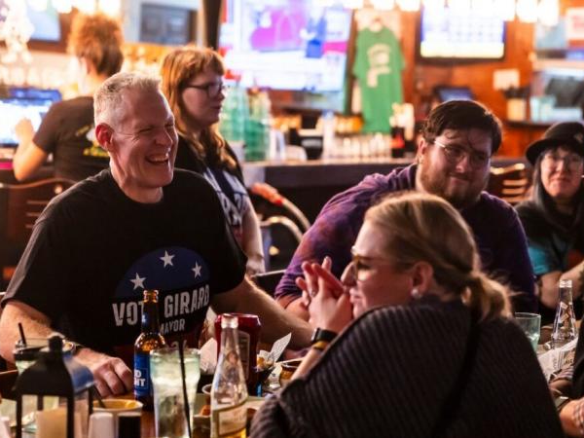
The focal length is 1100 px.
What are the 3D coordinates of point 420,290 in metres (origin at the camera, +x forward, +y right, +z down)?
(2.08, 0.24, 0.14)

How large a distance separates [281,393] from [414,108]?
10.2 meters

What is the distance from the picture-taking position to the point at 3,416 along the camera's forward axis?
7.87ft

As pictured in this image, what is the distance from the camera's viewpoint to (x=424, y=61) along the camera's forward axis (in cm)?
1192

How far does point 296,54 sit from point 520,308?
21.5ft

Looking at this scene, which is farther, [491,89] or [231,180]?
[491,89]

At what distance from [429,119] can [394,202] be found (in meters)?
1.60

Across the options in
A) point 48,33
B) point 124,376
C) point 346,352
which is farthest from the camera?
point 48,33

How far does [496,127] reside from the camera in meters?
3.73

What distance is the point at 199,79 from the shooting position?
186 inches

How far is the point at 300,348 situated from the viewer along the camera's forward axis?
10.5 feet

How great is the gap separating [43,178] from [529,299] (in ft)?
10.5

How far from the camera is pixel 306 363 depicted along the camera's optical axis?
2.15 m

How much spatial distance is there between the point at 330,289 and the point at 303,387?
46cm

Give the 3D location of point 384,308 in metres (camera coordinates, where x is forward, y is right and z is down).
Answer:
(1.92, 0.16, 0.16)

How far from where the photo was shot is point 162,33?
34.8 ft

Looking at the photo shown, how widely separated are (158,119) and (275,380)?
937mm

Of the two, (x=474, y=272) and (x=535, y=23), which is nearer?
(x=474, y=272)

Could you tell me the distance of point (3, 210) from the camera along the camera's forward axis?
5.21 m

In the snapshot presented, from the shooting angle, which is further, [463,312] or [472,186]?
[472,186]

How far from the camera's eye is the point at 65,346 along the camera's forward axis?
6.97 feet

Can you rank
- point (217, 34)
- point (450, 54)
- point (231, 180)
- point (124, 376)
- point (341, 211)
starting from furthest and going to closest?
point (450, 54)
point (217, 34)
point (231, 180)
point (341, 211)
point (124, 376)

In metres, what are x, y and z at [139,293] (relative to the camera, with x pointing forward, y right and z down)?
(3.12, -0.43, 0.21)
